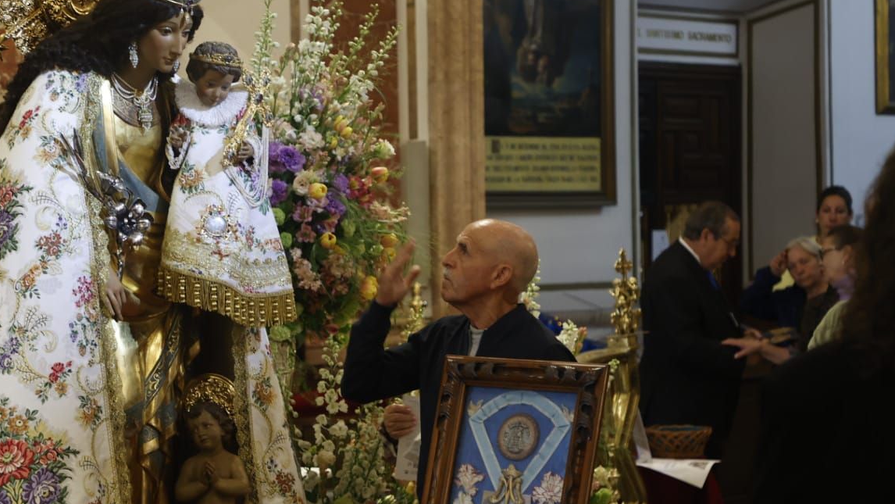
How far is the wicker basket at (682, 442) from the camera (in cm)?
655.1
